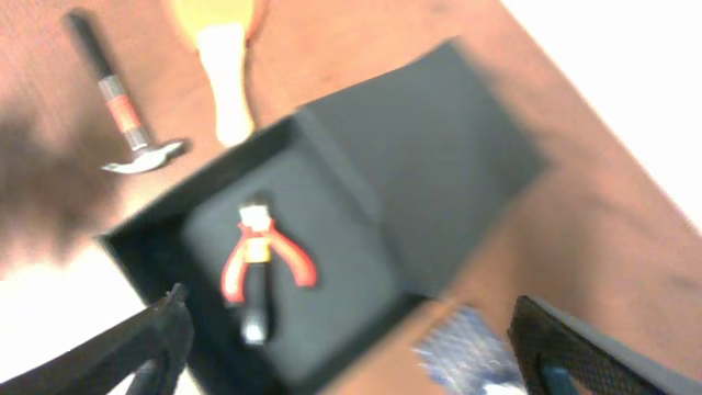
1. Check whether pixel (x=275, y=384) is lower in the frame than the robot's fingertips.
Yes.
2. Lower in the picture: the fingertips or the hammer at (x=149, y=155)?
The fingertips.
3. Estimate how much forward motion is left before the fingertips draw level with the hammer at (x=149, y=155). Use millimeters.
262 millimeters.
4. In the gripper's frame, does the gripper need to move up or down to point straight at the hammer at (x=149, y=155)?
Down.
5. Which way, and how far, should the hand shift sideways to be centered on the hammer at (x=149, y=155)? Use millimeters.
198 millimeters left.
